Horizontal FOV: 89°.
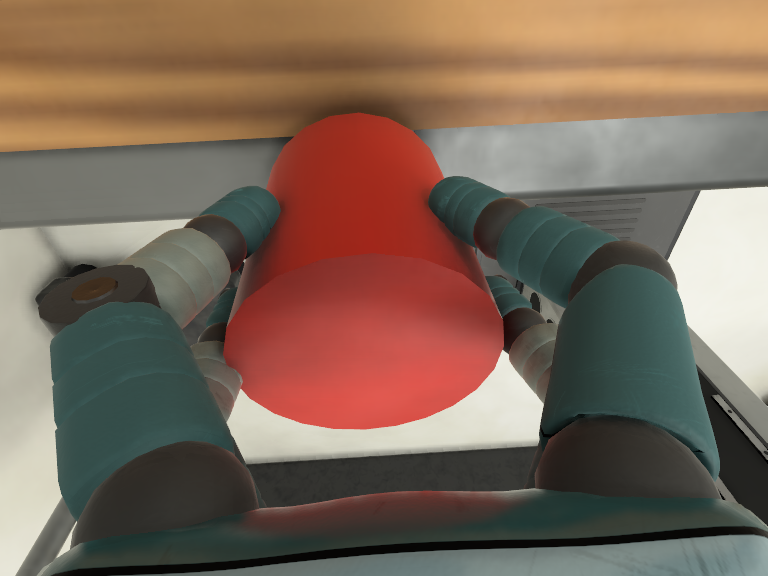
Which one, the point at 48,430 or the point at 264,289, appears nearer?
the point at 264,289

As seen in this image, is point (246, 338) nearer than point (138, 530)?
No

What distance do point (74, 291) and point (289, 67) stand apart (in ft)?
0.43

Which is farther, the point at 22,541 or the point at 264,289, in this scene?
the point at 22,541

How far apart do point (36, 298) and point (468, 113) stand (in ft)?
3.99

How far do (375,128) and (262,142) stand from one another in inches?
2.75

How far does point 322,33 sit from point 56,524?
3.160ft

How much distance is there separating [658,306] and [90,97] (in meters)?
0.21

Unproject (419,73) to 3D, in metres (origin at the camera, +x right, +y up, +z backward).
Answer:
(0.015, 0.091, -0.166)

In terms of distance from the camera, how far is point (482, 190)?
0.10 meters

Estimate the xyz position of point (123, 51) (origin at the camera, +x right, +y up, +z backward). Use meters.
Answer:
(-0.104, 0.095, -0.156)

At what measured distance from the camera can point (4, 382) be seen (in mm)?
896

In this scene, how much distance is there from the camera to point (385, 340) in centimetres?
10.8

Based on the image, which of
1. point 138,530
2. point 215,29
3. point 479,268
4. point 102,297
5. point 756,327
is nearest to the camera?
point 138,530

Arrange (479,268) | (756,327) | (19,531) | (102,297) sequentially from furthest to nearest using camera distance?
(756,327) > (19,531) > (479,268) > (102,297)

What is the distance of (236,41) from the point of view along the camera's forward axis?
156 mm

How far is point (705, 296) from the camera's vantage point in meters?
1.26

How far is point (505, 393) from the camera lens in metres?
1.52

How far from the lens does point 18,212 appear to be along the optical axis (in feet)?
0.66

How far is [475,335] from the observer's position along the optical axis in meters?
0.11

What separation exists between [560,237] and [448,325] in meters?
0.04

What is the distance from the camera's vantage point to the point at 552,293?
0.08 m

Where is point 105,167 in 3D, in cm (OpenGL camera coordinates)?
(-13.5, 5.9, -19.0)
